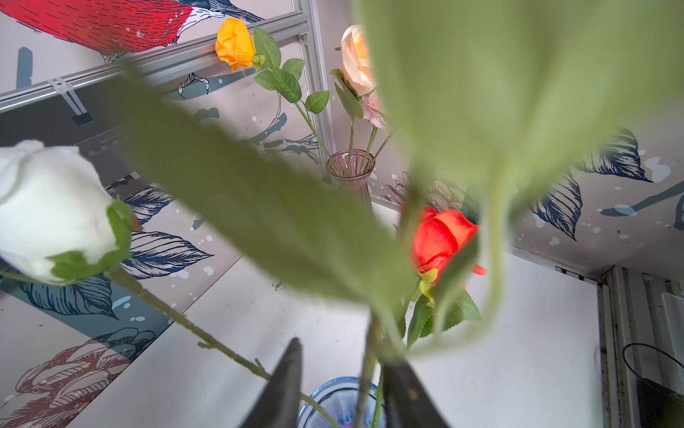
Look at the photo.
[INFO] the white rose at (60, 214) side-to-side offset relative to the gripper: 4.4 inches to the left
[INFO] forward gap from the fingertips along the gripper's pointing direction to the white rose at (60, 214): 1.0 inches
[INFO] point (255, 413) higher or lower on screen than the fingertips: lower
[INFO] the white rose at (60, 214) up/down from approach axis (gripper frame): 1.6 inches up
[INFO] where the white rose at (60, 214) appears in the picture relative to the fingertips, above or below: above
